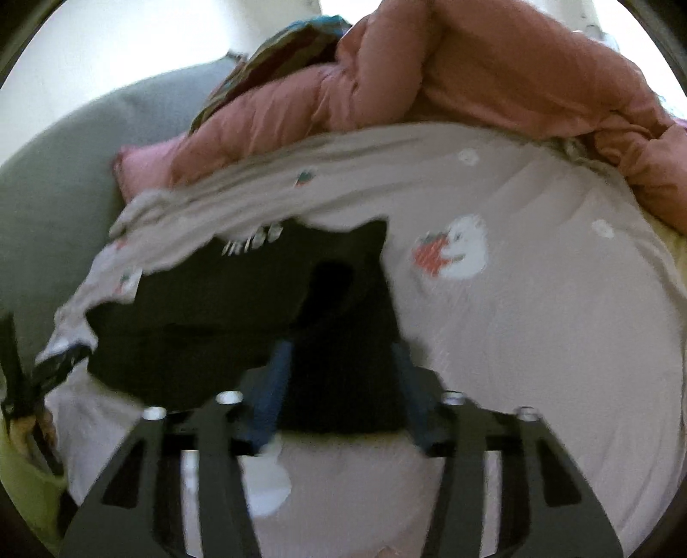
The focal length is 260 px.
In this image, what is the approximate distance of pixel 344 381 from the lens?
0.172m

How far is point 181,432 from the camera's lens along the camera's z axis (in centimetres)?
5.9

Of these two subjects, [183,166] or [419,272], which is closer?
[419,272]

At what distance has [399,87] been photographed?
1.263ft

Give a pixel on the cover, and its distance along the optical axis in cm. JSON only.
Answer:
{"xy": [536, 322], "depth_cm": 16.6}

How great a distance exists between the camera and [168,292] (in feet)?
1.027

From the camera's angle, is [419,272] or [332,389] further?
[419,272]

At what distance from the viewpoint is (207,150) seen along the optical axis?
0.510m

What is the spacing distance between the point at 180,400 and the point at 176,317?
0.117 m

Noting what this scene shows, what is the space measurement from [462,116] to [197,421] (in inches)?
22.67

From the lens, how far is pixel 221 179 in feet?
1.779

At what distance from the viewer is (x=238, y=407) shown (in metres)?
0.073

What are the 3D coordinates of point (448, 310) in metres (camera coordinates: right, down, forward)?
(0.088, 0.023, 0.206)

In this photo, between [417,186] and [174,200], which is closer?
[417,186]

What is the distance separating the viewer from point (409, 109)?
450 mm

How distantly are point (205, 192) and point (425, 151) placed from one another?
499 mm

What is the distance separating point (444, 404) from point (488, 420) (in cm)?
1.6

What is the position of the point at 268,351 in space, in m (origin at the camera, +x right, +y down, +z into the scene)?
(-0.060, 0.056, 0.204)
